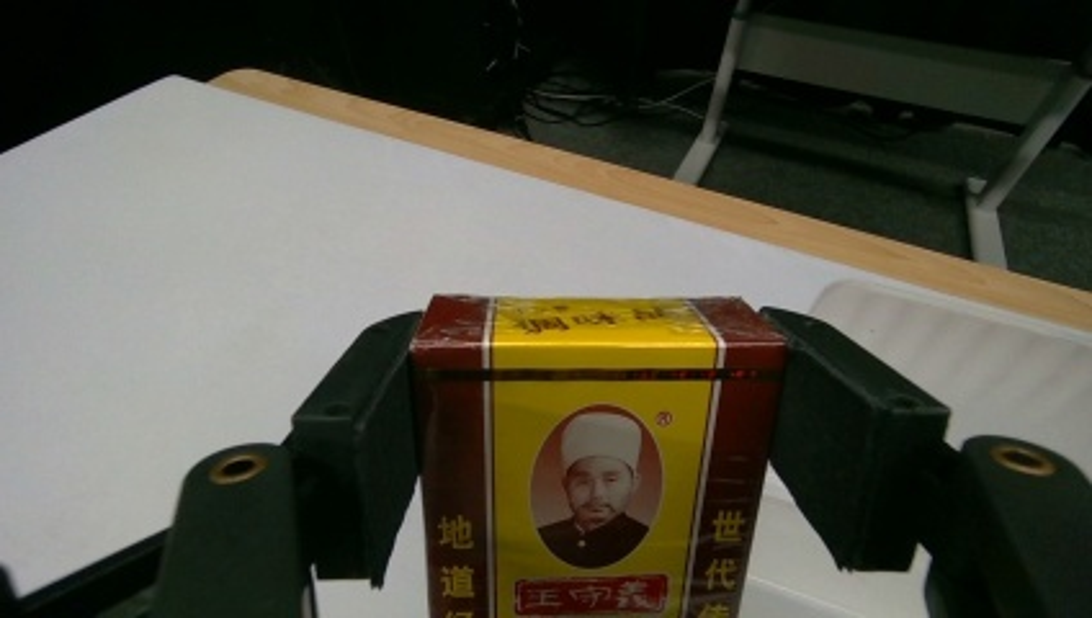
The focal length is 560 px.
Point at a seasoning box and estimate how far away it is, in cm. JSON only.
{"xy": [596, 400], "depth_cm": 8.5}
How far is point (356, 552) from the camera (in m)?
0.07
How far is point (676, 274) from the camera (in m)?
0.36
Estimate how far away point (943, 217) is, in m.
1.54
